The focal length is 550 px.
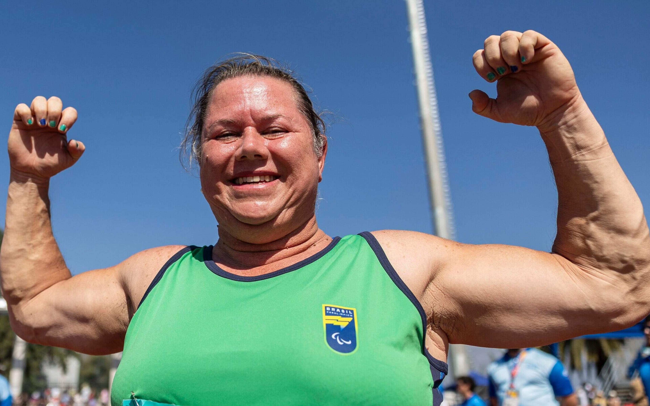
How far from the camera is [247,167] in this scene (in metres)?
1.95

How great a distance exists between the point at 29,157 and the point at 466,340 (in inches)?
73.2

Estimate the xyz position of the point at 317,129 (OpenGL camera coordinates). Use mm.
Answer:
(-31, 310, -2318)

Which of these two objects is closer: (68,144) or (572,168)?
(572,168)

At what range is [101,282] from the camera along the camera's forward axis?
216 cm

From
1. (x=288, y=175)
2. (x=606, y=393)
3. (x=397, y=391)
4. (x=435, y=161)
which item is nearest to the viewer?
(x=397, y=391)

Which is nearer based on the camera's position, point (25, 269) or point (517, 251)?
point (517, 251)

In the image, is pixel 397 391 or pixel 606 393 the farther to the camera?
pixel 606 393

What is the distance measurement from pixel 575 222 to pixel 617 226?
0.12 m

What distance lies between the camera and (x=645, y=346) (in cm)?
559

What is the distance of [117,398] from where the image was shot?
5.91ft

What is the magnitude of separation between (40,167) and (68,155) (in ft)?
0.39

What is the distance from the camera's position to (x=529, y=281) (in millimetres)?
1679

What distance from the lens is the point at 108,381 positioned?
35.6m

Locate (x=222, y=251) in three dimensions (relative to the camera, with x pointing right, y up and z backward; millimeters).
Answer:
(-396, -187, -2131)

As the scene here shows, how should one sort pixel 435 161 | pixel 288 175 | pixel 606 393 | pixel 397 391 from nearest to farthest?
pixel 397 391
pixel 288 175
pixel 435 161
pixel 606 393

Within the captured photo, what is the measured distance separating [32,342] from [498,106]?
6.97 feet

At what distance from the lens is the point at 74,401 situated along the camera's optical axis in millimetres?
29172

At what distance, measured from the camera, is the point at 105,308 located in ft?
6.93

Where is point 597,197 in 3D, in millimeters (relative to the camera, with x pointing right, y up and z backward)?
(788, 15, -1594)

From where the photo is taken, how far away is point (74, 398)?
2977 cm

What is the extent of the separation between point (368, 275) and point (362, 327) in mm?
193

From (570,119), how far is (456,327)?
75cm
